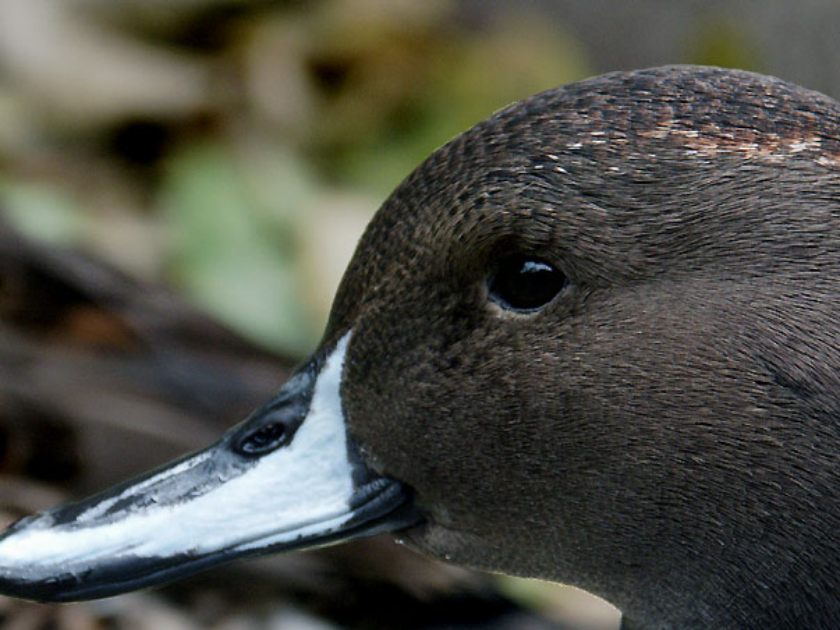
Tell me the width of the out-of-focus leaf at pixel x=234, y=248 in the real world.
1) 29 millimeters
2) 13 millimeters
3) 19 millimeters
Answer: 1) 29 millimeters
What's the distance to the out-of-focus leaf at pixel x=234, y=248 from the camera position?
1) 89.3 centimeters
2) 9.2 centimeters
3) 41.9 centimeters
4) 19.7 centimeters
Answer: 3) 41.9 centimeters
